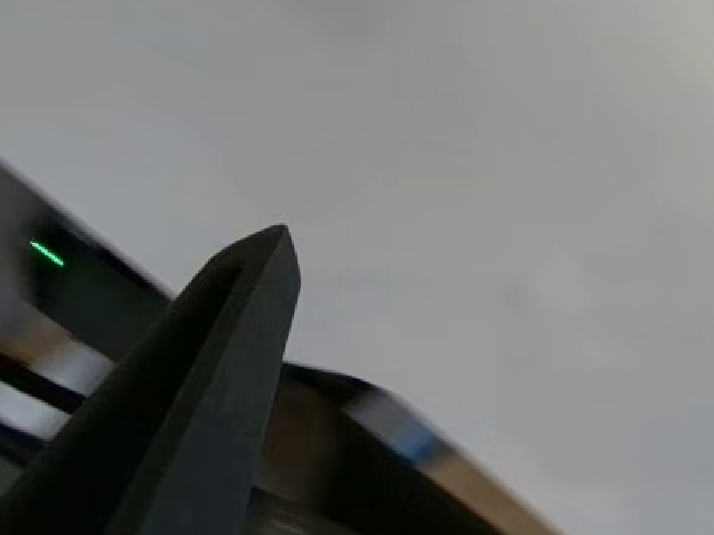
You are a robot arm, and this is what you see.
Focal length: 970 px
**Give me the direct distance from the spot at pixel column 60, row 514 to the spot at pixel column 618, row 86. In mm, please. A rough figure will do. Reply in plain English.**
I get 232 mm.

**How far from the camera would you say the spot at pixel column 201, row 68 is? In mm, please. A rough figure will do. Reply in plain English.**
289 mm, roughly.

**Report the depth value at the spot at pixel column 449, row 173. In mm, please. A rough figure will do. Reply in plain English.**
Somewhere near 303 mm.

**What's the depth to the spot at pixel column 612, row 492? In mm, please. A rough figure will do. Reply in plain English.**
I'd say 379 mm.

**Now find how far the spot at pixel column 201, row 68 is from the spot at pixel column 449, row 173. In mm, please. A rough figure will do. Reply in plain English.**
Roughly 75 mm in a straight line.

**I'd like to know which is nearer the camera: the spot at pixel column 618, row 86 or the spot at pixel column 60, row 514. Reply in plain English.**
I'd say the spot at pixel column 60, row 514.

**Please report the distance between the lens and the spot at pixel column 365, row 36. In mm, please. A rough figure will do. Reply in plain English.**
280 mm or so.

